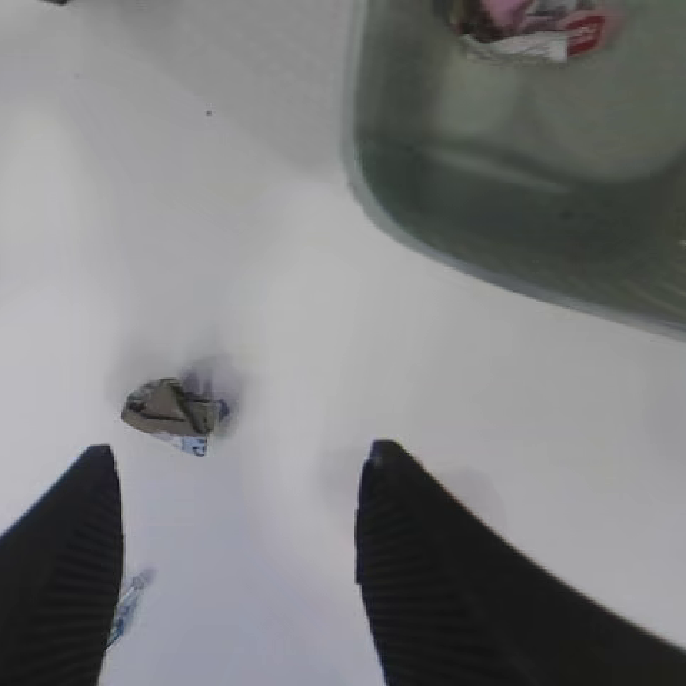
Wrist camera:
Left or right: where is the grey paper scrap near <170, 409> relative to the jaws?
left

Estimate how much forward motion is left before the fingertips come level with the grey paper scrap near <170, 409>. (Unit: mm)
117

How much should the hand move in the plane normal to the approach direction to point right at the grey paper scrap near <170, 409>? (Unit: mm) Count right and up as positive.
[-21, -62]

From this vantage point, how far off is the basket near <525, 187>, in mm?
263

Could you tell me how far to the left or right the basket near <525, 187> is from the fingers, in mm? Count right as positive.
+111

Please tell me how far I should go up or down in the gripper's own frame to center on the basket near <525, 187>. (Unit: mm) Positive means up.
+8

